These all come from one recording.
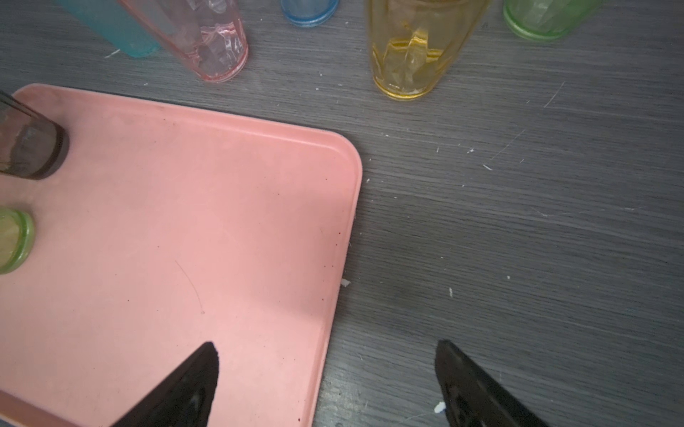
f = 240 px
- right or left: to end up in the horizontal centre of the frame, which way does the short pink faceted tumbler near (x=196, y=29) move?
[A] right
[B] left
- A
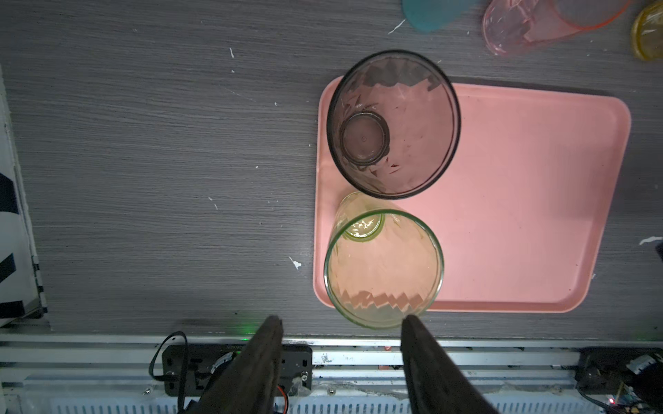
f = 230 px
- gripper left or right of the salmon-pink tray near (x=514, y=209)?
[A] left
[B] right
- A
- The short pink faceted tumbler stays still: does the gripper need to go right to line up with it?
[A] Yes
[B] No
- A
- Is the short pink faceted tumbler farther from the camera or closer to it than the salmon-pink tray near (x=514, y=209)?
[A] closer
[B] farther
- A
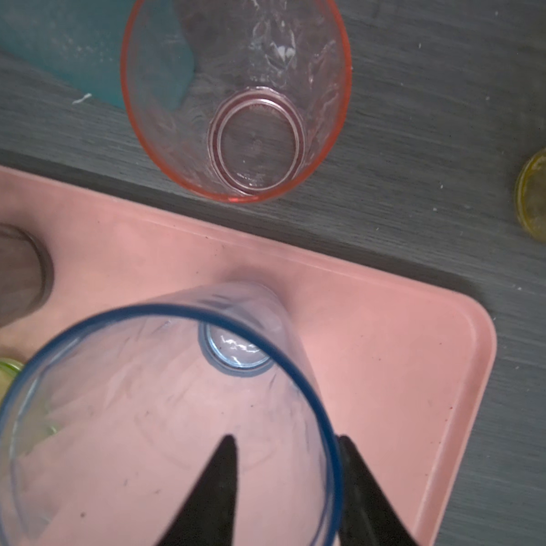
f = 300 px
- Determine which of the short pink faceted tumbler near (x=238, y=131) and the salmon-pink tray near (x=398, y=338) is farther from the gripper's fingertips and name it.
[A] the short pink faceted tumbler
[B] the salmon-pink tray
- A
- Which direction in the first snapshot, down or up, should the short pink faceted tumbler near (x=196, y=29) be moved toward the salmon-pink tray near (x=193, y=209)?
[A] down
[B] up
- A
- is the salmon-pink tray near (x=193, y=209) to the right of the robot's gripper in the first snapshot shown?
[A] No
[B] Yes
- A
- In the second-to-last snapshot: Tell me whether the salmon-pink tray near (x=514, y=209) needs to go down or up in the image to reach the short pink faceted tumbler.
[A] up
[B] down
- A
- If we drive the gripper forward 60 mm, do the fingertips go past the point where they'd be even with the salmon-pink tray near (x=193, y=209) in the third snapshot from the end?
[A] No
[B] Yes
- A
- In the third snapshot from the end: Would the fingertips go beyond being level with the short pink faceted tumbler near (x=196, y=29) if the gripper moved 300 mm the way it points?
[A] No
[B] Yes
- B
